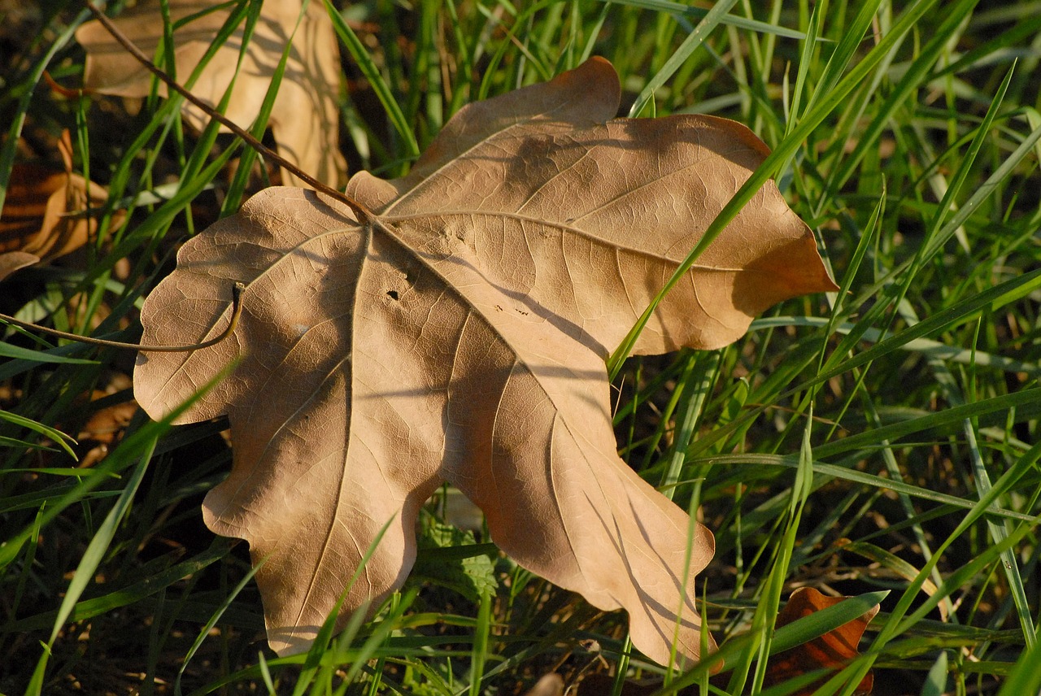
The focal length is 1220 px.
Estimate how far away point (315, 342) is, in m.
0.198
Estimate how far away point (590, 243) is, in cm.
20.8
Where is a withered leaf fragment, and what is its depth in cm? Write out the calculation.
Location: (472, 350)
Opposite edges: (207, 495), (780, 199)
Span in the image = √((780 - 207)² + (495 - 199)²) = 645 px
Actual span ≈ 10.5 cm
Depth = focal length · actual span / span in the image = 1220 · 10.5 / 645 = 19.9 cm
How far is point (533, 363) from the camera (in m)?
0.196
